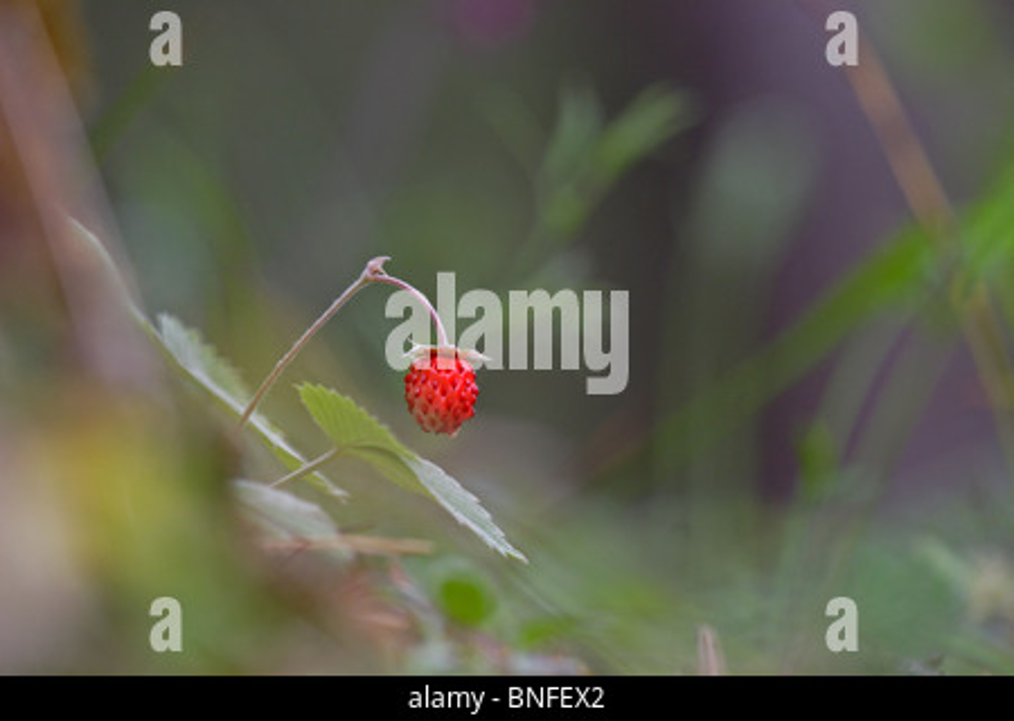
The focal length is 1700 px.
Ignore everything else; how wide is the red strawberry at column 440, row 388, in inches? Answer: Somewhere near 0.4 inches.
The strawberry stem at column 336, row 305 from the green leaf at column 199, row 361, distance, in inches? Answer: It's about 1.3 inches.
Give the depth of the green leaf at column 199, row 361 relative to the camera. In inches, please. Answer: Roughly 10.0 inches.
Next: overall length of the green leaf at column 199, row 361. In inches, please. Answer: 2.3 inches.
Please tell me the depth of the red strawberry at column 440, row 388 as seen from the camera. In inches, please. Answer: I'd say 10.2 inches.
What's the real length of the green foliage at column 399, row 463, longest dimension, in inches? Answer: I'd put the green foliage at column 399, row 463 at 1.6 inches.
